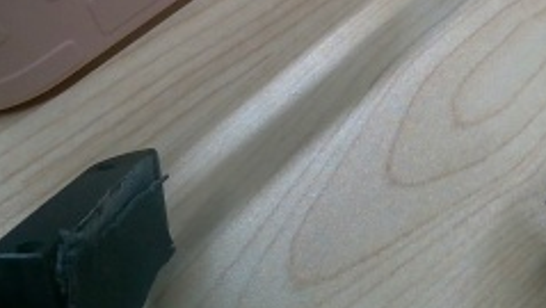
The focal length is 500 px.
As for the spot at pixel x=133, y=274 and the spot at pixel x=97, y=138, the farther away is the spot at pixel x=97, y=138.
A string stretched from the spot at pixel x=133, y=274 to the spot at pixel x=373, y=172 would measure 53 mm.
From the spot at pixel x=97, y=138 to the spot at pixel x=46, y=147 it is 11 mm.
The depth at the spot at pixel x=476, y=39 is 121 mm.
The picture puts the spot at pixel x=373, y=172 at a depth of 106 mm.
